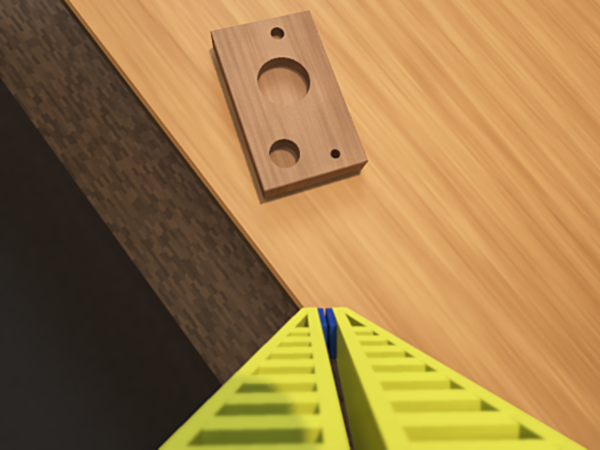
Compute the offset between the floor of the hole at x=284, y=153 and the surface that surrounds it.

Approx. 0.010m.

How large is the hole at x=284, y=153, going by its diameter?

Approx. 0.016m.

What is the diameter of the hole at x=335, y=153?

Approx. 0.005m.

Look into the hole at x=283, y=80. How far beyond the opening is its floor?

Approx. 0.008m.

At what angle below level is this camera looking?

Approx. 76°.

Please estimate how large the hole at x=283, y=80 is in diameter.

Approx. 0.028m.

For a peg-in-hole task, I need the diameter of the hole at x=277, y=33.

Approx. 0.008m.

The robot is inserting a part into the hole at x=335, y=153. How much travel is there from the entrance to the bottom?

Approx. 0.010m.

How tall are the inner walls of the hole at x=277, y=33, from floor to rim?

Approx. 0.006m.

